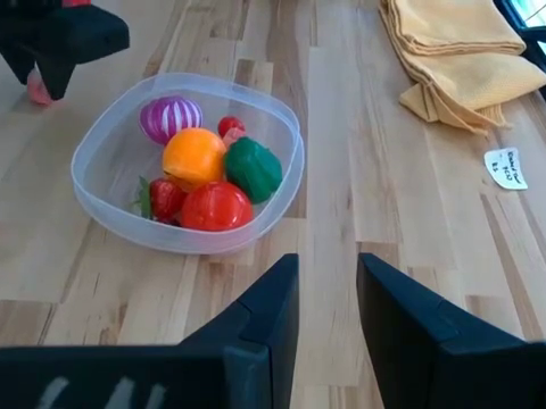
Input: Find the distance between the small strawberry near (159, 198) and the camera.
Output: About 11.8 in
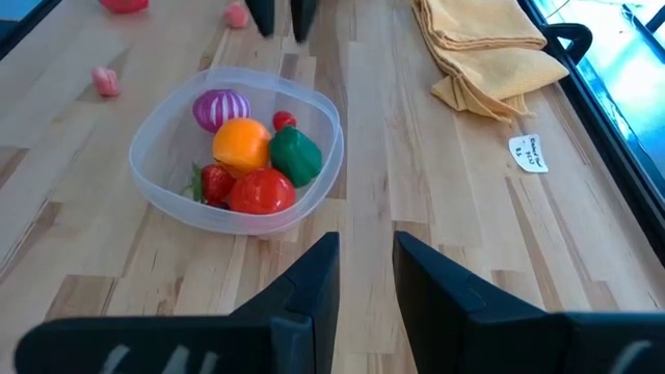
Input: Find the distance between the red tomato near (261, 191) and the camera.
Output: About 10.9 in
